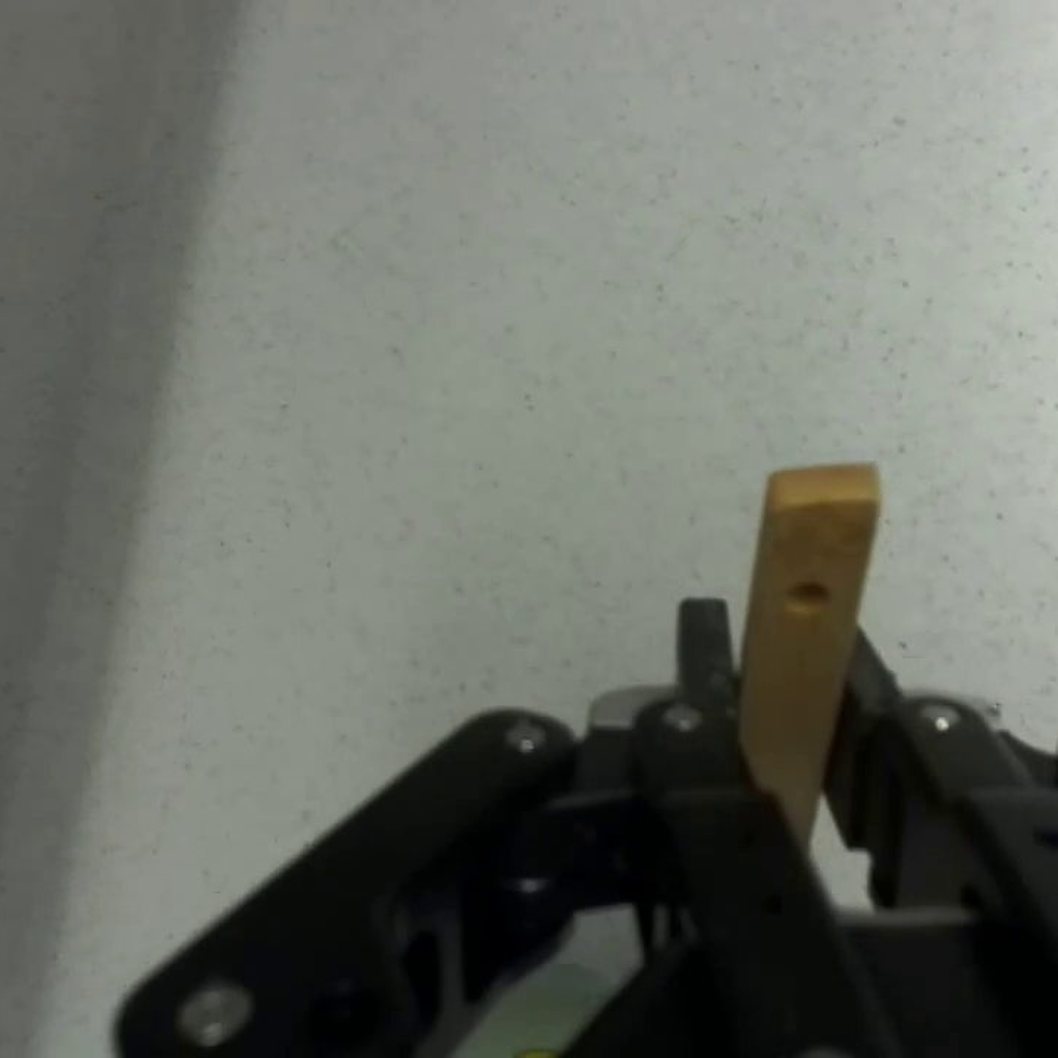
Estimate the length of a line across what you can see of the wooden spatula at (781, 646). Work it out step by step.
Actual size ≈ 1.3 cm
Edge pixels: (744, 640), (851, 658)
Apparent size = sqrt((851 - 744)^2 + (658 - 640)^2) = 109 px
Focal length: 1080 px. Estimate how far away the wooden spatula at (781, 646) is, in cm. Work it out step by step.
Distance from the camera = focal length * actual size / apparent size = 1080 * 1.3 / 109 = 12.9 cm
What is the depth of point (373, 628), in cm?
37.7
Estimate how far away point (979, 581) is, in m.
0.305
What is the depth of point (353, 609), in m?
0.381
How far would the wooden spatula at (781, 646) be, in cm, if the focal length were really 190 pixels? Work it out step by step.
Distance from the camera = focal length * actual size / apparent size = 190 * 1.3 / 109 = 2.3 cm
